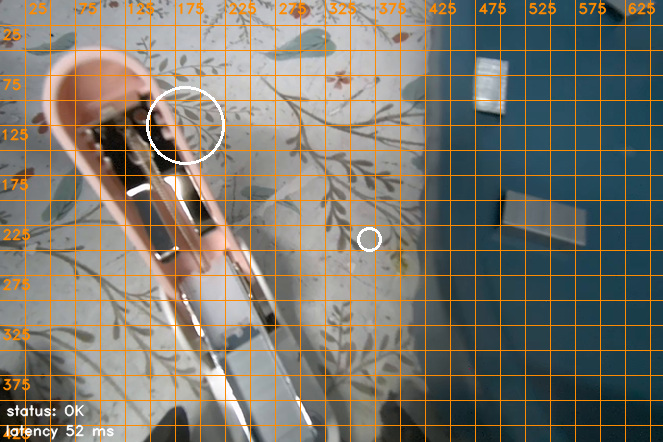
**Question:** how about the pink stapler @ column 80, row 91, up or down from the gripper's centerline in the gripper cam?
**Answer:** Up

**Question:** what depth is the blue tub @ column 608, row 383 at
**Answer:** Around 9.5 centimeters

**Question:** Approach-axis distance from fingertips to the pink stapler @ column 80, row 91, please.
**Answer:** Around 1.0 centimeters

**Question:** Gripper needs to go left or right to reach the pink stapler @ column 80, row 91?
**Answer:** Left

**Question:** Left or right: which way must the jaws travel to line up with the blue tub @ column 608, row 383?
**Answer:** Right

